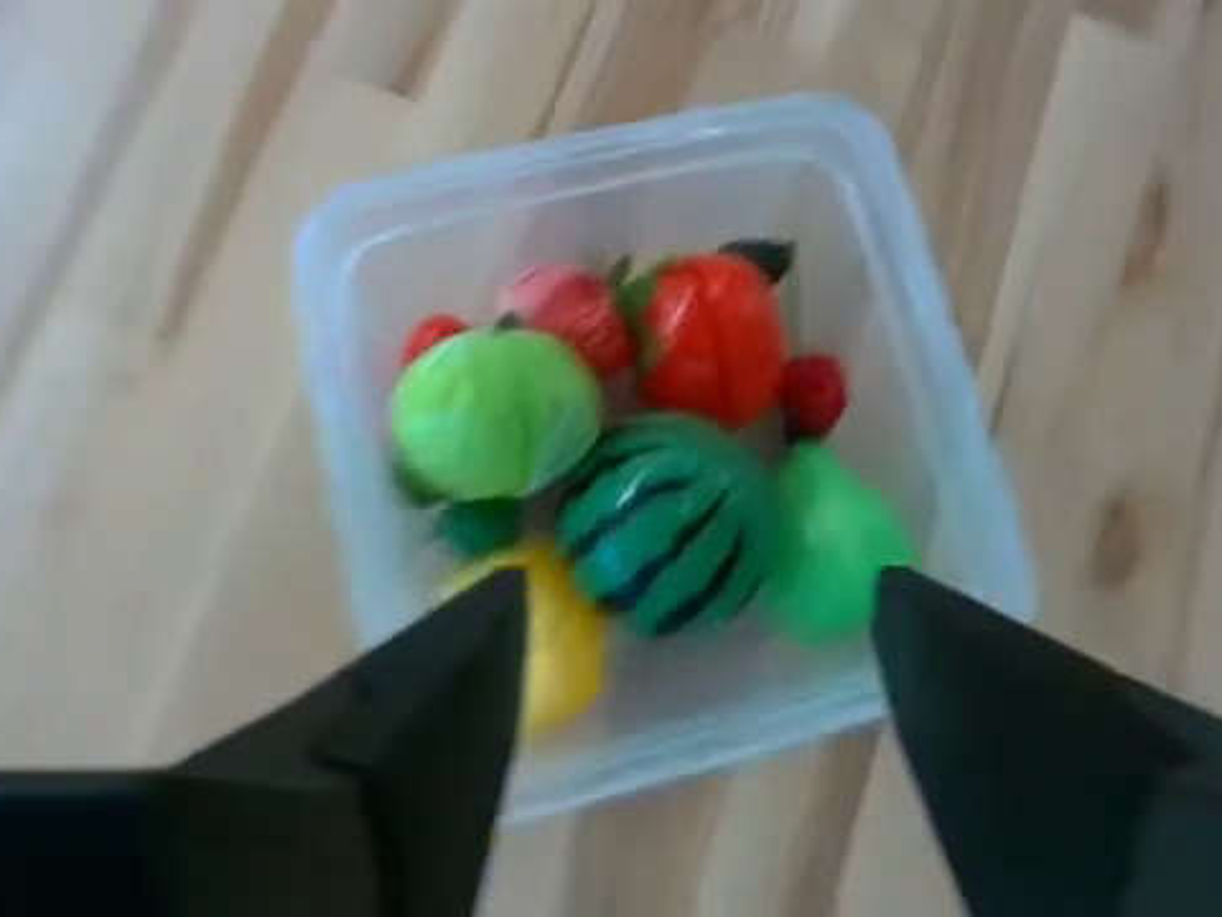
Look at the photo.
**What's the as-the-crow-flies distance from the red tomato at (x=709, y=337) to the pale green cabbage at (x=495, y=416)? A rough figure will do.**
Straight line: 0.07 m.

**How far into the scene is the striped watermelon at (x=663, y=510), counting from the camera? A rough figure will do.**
It's roughly 0.22 m from the lens.

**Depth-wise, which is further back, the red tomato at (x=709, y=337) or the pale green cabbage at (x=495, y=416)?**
The farther one is the red tomato.

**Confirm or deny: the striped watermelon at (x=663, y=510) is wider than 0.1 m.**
No

